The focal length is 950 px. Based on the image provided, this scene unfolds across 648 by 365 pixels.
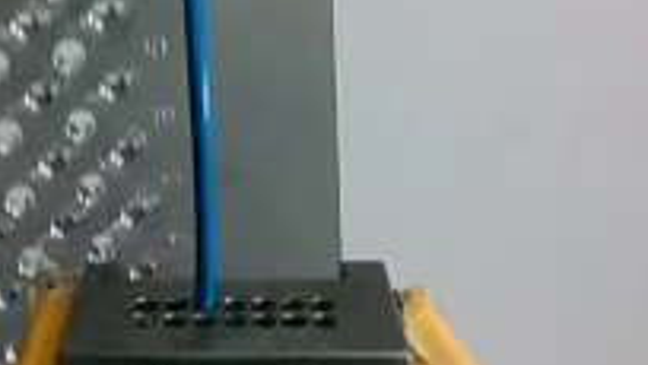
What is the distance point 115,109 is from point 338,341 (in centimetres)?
15.9

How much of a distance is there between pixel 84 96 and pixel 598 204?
962 millimetres

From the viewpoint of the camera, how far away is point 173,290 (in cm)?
11.9

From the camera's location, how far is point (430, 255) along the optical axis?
1.027m

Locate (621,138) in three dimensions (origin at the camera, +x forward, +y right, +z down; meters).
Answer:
(1.067, 0.314, -0.047)

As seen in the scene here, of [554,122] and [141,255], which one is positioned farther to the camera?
[554,122]

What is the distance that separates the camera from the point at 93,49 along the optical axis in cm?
24.5

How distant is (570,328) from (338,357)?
115.5cm

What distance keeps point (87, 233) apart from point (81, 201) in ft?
0.034

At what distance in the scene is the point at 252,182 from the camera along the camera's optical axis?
275 millimetres

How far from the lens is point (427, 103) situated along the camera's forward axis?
945mm

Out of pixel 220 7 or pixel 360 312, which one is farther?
pixel 220 7

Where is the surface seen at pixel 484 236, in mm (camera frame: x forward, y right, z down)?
(1050, 170, 58)

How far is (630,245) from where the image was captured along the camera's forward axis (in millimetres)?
1181

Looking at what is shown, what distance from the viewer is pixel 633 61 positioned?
1.022 metres

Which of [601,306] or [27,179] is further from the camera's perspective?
[601,306]

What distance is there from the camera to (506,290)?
115.3cm
